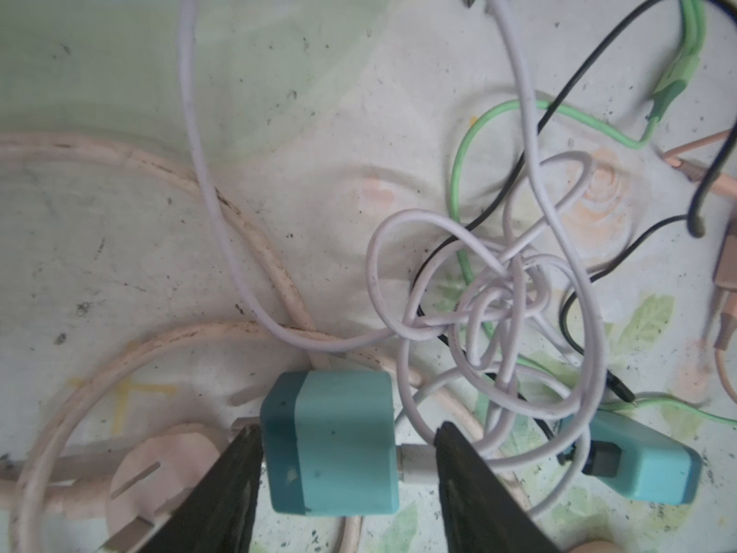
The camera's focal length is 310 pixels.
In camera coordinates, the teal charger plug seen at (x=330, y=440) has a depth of 10.1 cm.
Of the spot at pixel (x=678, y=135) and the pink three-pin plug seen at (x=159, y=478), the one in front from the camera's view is the pink three-pin plug seen at (x=159, y=478).
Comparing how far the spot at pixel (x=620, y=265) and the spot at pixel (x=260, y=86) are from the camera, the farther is the spot at pixel (x=620, y=265).
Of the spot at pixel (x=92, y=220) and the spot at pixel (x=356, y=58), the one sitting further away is the spot at pixel (x=356, y=58).
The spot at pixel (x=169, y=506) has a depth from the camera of 9.6 cm.
